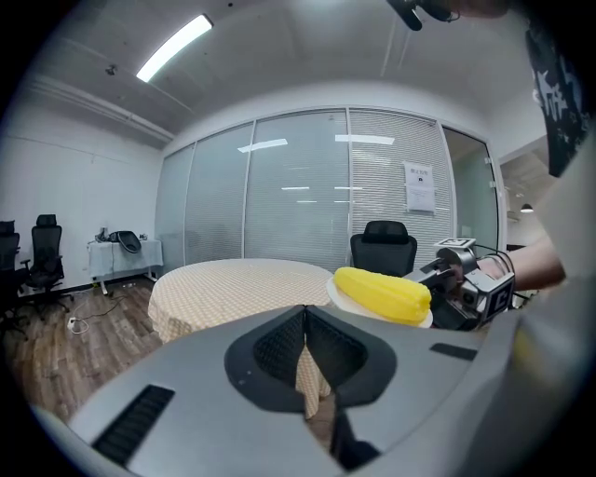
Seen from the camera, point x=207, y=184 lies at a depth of 157.2 centimetres.
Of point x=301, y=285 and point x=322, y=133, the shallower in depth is point x=301, y=285.
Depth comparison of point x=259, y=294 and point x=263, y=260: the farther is point x=263, y=260.
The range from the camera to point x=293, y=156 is 130.9 centimetres.
